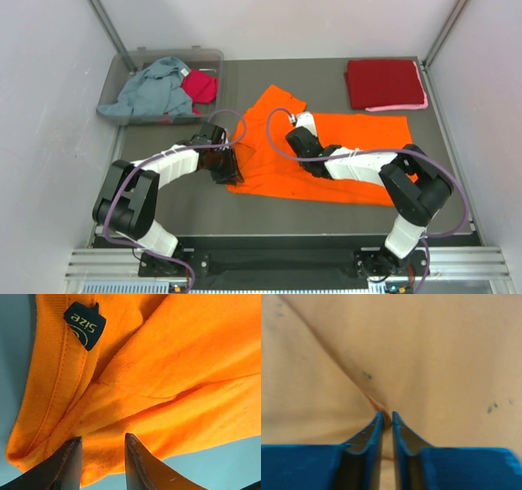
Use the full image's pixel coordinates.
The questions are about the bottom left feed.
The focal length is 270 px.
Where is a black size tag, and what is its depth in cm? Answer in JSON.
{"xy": [83, 324], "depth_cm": 10.1}
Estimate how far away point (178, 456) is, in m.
0.220
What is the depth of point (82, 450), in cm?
14.4
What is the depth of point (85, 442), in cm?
14.8
